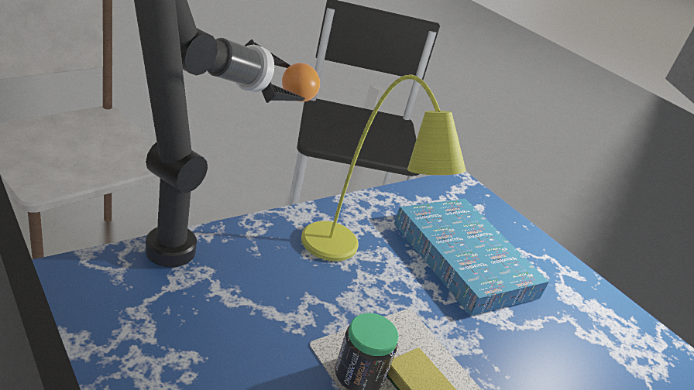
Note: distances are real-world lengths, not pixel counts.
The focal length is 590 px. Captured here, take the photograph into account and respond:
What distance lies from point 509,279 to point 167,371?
2.212 ft

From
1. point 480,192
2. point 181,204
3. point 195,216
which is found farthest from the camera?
point 195,216

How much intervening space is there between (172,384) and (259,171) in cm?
181.4

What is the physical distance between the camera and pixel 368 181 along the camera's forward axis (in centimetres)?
277.9

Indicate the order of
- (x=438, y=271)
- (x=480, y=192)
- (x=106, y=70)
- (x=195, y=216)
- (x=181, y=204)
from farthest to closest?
1. (x=195, y=216)
2. (x=106, y=70)
3. (x=480, y=192)
4. (x=438, y=271)
5. (x=181, y=204)

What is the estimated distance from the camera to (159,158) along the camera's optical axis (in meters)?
0.975

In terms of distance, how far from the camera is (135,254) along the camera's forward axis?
3.561ft

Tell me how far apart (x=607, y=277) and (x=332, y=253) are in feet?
5.956

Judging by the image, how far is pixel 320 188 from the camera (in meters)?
2.640

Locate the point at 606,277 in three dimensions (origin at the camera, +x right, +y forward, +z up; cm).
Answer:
(112.8, 255.7, -35.8)

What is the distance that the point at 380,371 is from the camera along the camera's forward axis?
2.966 ft

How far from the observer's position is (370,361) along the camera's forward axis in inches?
34.87

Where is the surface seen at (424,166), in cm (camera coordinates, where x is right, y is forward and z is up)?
(11.6, 88.4, 4.2)

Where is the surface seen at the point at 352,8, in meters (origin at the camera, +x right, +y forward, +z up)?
(0.021, 2.107, 0.666)

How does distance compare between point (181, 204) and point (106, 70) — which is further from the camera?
point (106, 70)

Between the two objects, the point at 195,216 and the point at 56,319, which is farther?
the point at 195,216

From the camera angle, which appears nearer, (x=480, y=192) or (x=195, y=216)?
(x=480, y=192)

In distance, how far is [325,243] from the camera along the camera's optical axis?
3.955 feet

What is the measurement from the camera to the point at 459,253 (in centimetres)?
122.4

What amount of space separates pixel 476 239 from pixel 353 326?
1.561 feet

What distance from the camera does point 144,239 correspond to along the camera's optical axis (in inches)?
44.21

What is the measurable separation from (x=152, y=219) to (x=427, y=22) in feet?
4.105

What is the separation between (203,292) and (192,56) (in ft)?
1.340
